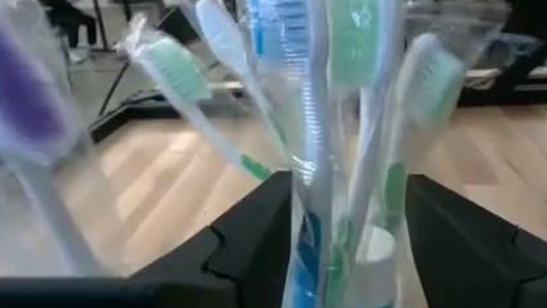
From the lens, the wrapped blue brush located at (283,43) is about 3.7 in away.
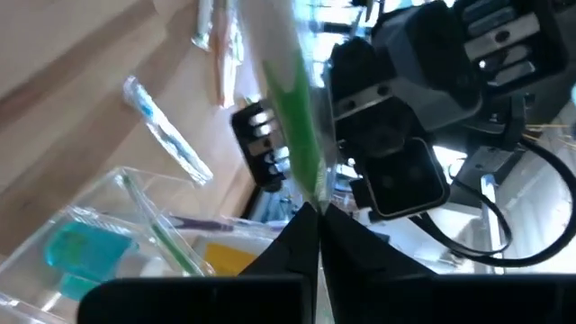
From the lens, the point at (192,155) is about 14.3 in away.
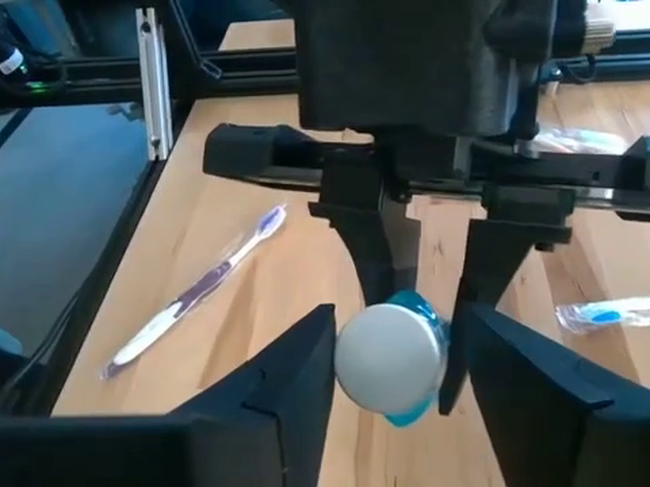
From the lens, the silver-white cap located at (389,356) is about 3.4 in away.
